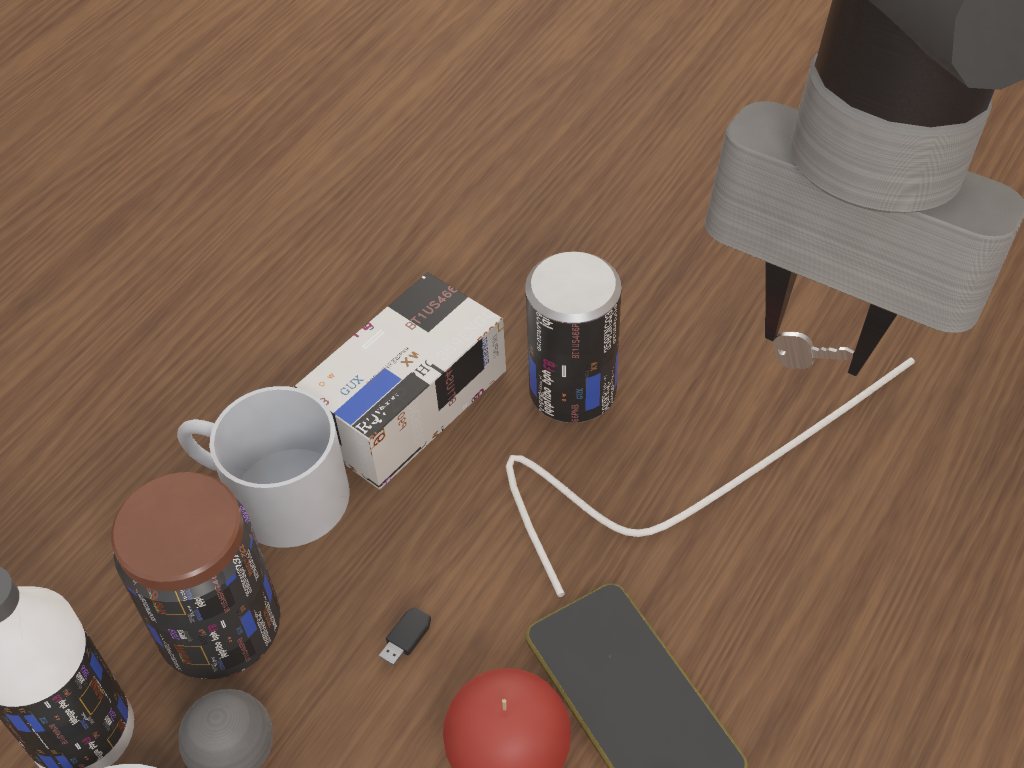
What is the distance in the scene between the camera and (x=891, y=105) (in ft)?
1.622

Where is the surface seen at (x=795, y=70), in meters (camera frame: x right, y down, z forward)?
(0.263, -0.291, 1.224)

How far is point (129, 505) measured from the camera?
0.795m

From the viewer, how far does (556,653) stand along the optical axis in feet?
2.813

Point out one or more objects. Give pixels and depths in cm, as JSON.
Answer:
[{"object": "ball", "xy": [226, 731], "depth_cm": 78.3}, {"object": "jar", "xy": [196, 574], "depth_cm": 76.6}]

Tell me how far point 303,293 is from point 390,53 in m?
0.311

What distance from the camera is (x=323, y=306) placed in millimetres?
1062

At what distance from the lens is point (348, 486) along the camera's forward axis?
3.110 feet

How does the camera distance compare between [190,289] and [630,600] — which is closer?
[630,600]

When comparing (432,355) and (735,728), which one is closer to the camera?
(735,728)

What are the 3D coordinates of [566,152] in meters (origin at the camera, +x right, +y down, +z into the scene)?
(0.048, -0.205, 1.165)

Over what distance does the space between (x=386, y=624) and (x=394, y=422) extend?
0.454 ft

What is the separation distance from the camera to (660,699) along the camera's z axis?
0.835 metres

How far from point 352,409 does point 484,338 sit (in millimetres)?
112

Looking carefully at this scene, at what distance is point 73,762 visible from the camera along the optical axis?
0.804m

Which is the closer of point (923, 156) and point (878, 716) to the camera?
point (923, 156)

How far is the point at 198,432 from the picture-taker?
91.0 cm

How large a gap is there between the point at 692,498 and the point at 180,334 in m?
0.425
